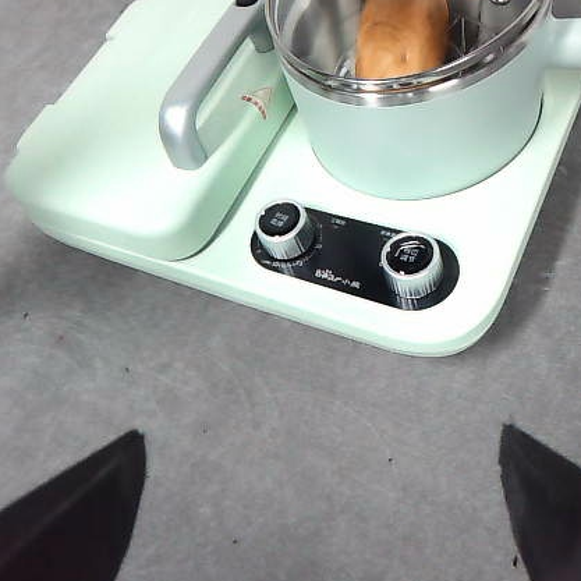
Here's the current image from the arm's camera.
### Is the orange-brown potato lost if only the right half of the frame is kept?
[a] no
[b] yes
[a] no

### Mirror the photo across its vertical centre line. From the orange-brown potato, which way is the lid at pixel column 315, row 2 now, left or right?
[a] left
[b] right
[b] right

